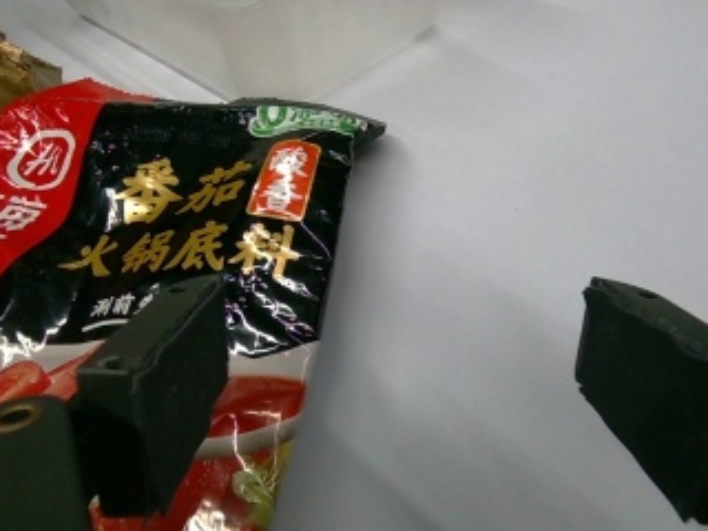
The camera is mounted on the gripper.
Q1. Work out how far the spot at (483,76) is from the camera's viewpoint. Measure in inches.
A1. Maybe 9.2 inches.

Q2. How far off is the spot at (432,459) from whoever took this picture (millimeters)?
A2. Approximately 125 millimeters.

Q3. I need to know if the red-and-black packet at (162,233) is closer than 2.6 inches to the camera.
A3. no

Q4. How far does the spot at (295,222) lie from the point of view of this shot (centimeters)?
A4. Maybe 14.1 centimeters.

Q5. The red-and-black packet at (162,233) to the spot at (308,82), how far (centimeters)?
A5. They're about 10.6 centimeters apart.

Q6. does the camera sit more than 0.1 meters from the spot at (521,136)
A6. yes

